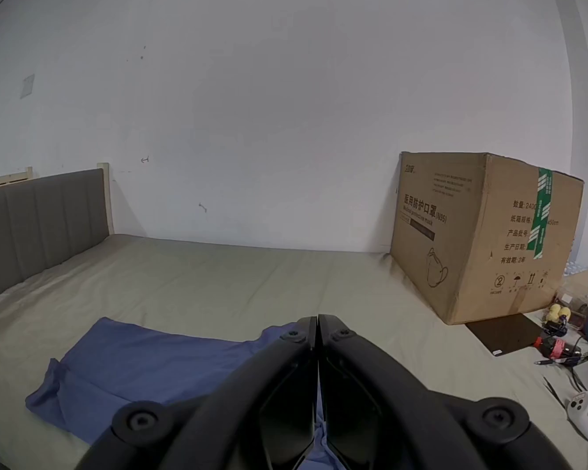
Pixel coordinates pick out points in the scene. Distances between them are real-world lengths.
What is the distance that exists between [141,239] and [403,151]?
1.35 meters

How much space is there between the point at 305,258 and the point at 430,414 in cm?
103.1

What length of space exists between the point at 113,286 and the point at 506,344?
3.991 feet

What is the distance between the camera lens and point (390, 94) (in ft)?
3.14

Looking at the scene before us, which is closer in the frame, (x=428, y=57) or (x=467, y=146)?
(x=428, y=57)

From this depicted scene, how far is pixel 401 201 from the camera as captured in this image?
105.3cm

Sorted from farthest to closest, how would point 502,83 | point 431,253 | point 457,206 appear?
point 502,83, point 431,253, point 457,206

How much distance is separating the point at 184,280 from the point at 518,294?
1.12 m

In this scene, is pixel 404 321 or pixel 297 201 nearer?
pixel 404 321

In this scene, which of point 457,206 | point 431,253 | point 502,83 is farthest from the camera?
point 502,83

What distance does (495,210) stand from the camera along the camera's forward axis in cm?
50.1

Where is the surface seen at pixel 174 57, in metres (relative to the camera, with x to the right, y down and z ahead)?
(-0.616, -0.838, 0.936)

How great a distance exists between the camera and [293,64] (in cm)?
93.9

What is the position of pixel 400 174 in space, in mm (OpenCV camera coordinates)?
(496, -281, 1073)

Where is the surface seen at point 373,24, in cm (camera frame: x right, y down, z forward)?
(34.6, -98.3, 84.5)

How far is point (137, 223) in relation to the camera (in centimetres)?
120.4

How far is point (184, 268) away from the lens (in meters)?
0.91

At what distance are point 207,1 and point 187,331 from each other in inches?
55.90

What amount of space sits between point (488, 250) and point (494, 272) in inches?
3.23

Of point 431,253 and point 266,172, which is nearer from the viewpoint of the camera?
point 431,253

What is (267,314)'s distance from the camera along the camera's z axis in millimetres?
679

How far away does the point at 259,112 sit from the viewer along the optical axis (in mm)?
1017

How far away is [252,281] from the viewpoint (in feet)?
2.81
